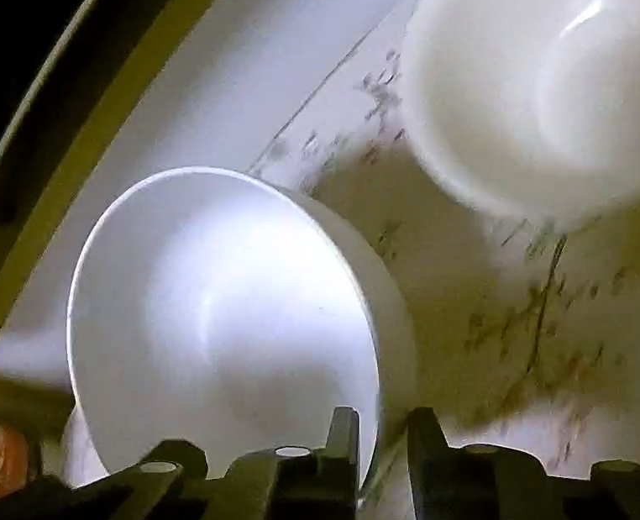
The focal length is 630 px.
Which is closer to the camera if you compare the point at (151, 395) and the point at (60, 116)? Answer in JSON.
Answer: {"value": "point at (151, 395)"}
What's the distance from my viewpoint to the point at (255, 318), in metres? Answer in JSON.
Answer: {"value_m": 0.187}
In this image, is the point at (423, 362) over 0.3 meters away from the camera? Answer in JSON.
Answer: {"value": false}
